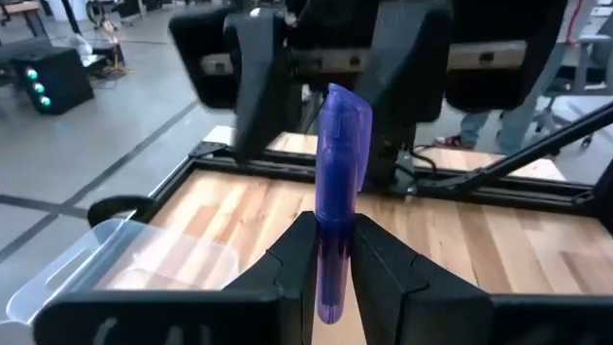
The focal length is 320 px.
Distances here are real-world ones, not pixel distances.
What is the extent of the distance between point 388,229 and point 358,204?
0.240 ft

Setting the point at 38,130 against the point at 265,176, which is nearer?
the point at 265,176

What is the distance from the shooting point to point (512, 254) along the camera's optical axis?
0.459 metres

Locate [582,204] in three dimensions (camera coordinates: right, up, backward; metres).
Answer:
(0.462, -0.054, -0.517)

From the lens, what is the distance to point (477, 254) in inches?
18.14

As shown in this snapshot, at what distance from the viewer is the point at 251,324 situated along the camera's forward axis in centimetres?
3.5

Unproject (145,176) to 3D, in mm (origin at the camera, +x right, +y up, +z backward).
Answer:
(-1193, -29, -2328)

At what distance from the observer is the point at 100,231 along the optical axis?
0.398 meters

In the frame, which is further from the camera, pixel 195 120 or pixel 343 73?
pixel 195 120

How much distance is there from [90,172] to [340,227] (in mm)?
2801

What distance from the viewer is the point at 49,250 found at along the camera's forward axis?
68.36 inches

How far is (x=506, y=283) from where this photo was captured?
1.368 ft

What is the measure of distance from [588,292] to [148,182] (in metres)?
2.402

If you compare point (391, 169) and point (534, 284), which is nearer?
point (534, 284)

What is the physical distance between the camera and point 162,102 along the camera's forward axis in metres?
3.501

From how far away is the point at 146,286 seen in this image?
41.3 cm

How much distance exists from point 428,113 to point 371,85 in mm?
48
